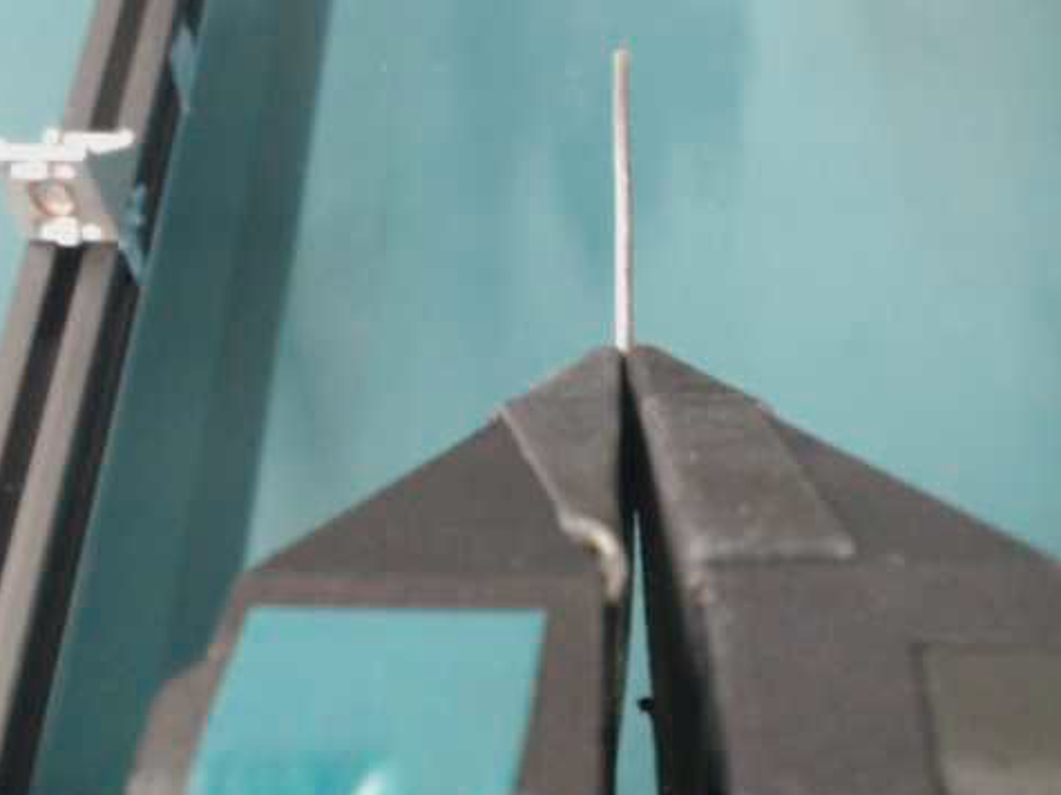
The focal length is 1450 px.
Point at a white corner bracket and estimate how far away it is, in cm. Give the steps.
Position in the image: (68, 182)
Endpoints: (5, 188), (132, 188)
Apparent span = 132 − 5 = 127 px
Real span ≈ 2.6 cm
Depth = focal length × real span / apparent span = 1450 × 2.6 / 127 = 29.7 cm
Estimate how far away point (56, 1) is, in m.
0.392
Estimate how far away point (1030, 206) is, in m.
0.366
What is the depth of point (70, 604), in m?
0.273
